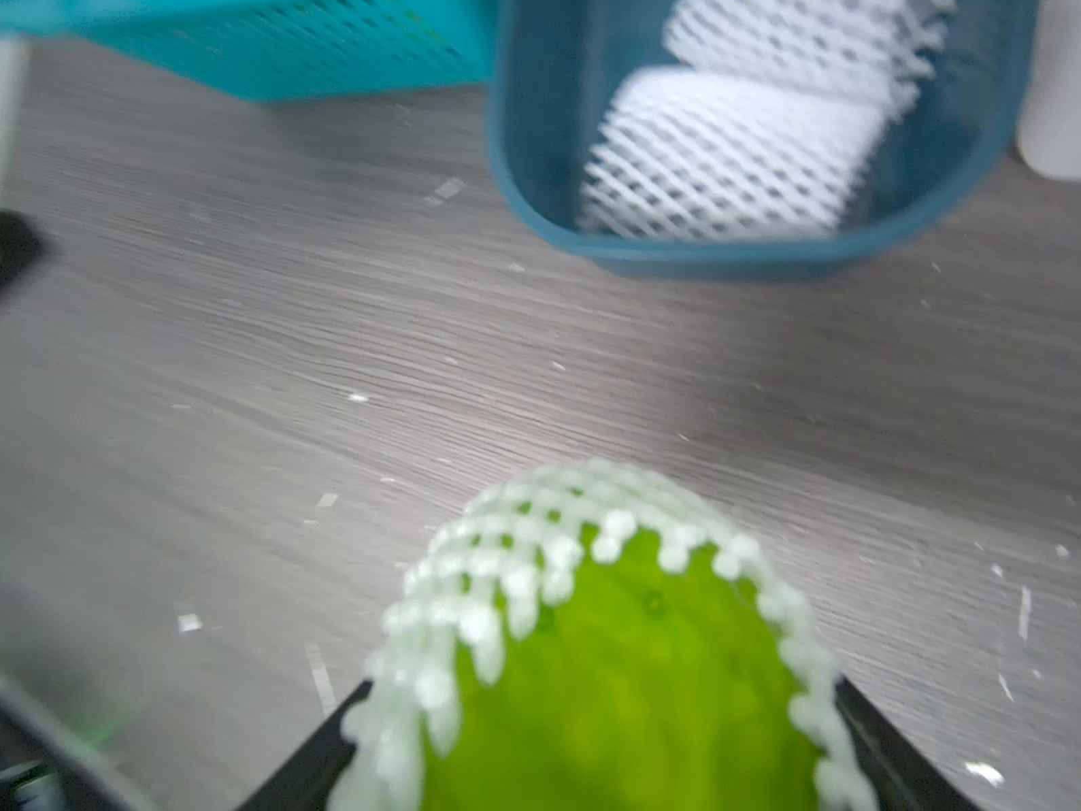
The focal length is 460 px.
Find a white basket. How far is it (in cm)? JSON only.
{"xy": [723, 157], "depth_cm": 16.6}
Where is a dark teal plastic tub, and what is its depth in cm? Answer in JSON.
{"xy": [573, 41], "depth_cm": 19.8}
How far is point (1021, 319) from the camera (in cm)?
17.0
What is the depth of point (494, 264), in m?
0.241
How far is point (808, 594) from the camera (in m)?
0.186
